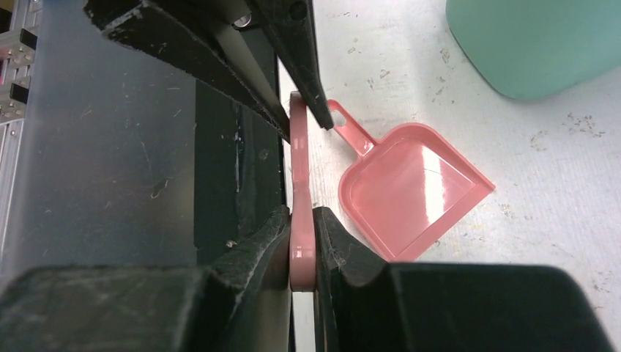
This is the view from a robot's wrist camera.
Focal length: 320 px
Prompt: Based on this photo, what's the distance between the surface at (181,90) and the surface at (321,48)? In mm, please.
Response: Just about 231 mm.

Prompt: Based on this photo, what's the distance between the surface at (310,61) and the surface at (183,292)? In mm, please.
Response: Just about 134 mm.

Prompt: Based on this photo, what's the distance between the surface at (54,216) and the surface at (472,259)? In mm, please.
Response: Just about 626 mm.

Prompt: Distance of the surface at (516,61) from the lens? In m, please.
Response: That's 0.307 m.

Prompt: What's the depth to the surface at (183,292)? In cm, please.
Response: It's roughly 3.1 cm from the lens.

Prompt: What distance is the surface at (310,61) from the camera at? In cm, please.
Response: The depth is 14.8 cm.

